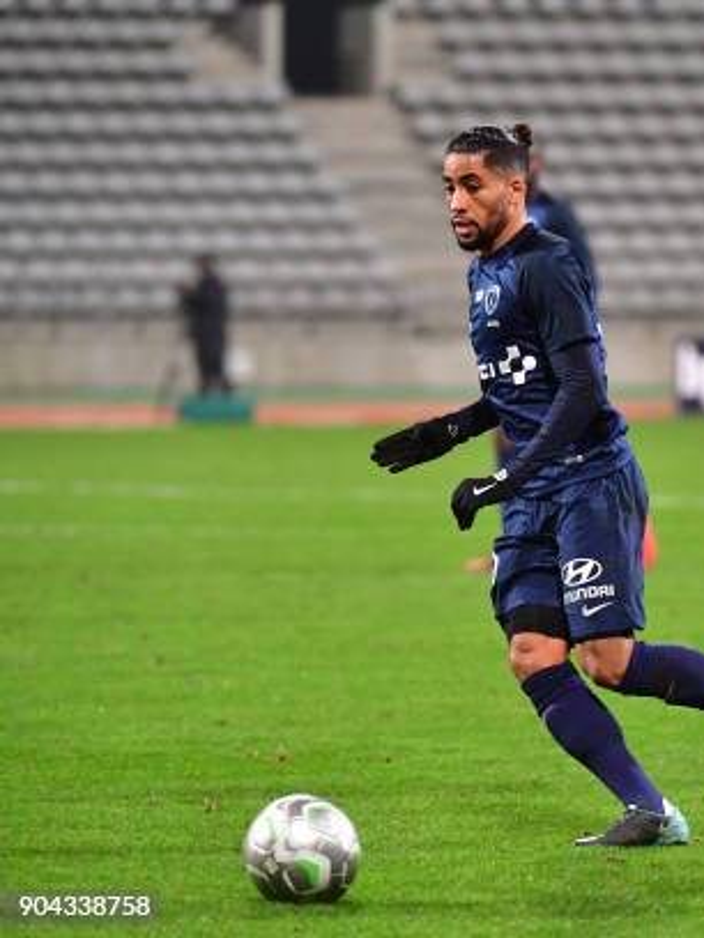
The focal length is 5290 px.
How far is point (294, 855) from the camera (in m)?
12.94
